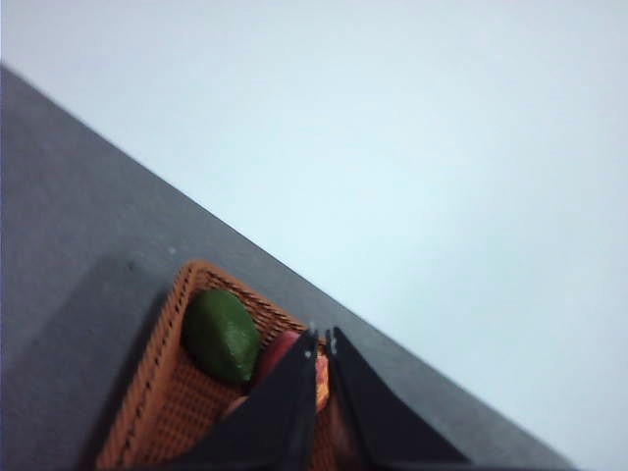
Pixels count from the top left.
> which one is more distant pixel (397, 355) or the green fruit @ (222, 335)
[1] the green fruit @ (222, 335)
[2] pixel (397, 355)
2
> Pixel (21, 193) — depth?
[1] 42.1 cm
[2] 84.4 cm
1
> What distance separates pixel (26, 156) from the green fruit @ (222, 335)?
[1] 56.0 cm
[2] 31.1 cm
[3] 17.3 cm
[4] 100.7 cm
2
> i need the depth for pixel (213, 322)
[1] 4.1 cm
[2] 8.5 cm
[3] 36.9 cm
[4] 17.7 cm
3
> Tell me the distance from the viewpoint to pixel (404, 220).
[1] 19.0 cm
[2] 38.1 cm
[3] 76.2 cm
3
> Camera distance of pixel (64, 350)?
[1] 7.3 cm
[2] 15.1 cm
[3] 31.3 cm
3
> Pixel (257, 218) or pixel (26, 156), which one's closer?
[1] pixel (257, 218)
[2] pixel (26, 156)
2
